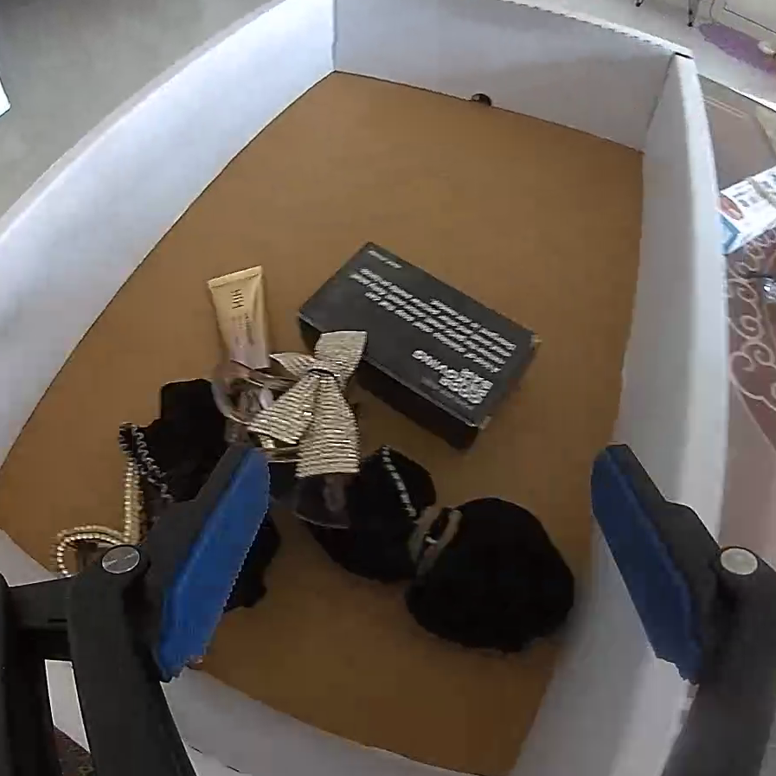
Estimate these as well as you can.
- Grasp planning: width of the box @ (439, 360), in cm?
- 6.4 centimeters
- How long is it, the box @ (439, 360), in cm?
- About 10.1 centimeters, I think.
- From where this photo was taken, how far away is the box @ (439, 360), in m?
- The camera is 0.237 meters from the box @ (439, 360).
